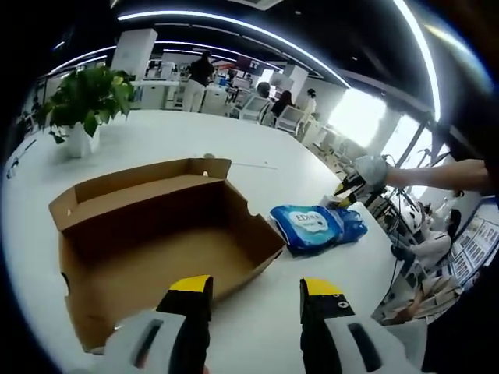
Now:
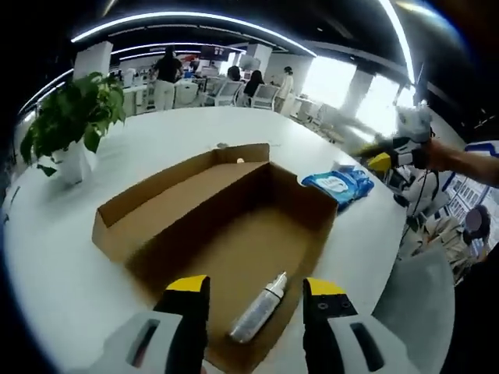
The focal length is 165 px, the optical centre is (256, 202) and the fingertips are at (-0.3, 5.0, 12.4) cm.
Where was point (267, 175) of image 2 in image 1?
[222, 194]
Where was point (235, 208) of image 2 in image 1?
[180, 219]
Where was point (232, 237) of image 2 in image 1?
[167, 246]
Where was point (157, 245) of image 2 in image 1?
[93, 227]
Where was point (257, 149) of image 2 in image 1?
[221, 164]
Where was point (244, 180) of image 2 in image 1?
[190, 192]
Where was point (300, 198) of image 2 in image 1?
[248, 227]
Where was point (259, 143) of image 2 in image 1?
[226, 159]
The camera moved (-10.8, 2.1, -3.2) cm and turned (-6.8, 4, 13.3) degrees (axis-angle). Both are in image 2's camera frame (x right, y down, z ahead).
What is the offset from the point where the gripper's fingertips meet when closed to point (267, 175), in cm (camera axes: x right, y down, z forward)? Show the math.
In image 1: (222, 194)
Lens distortion: small
Without the rotation = (222, 194) rotated by (6.8, -4, -13.3) degrees = (206, 184)
Shift in x = 206 - 267 = -61 px
Pixels from centre = 206 - 256 = -50 px
Depth = (focal length * move right - pixels from centre * move ahead) / shift = (165 * (-10.8) - (-50) * (-3.2)) / (-61) = (-1782 - 160) / (-61) = -1942 / (-61) = 31.8 cm
Right of the camera = (x - centre x) * depth / focal length = (267 - 256) * 31.8 / 165 = 2.1 cm
Down from the camera = (y - centre y) * depth / focal length = (175 - 202) * 31.8 / 165 = -5.2 cm
Offset = (right, down, depth) - fingertips = (2.1, -5.2, 31.8) - (-0.3, 5.0, 12.4) = (2.4, -10.2, 19.4) cm
Would closing now pinch that exact spot? no
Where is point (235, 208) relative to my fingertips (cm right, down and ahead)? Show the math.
In image 1: (180, 219)
Lens distortion: too large to triangulate
Depth ~ 29.3 cm
Right of the camera = (x - centre x) * depth / focal length = (235 - 256) * 29.3 / 165 = -3.7 cm
Down from the camera = (y - centre y) * depth / focal length = (208 - 202) * 29.3 / 165 = 1.1 cm
Offset = (right, down, depth) - fingertips = (-3.7, 1.1, 29.3) - (-0.3, 5.0, 12.4) = (-3.4, -3.9, 16.9) cm
Would closing now pinch that exact spot? no
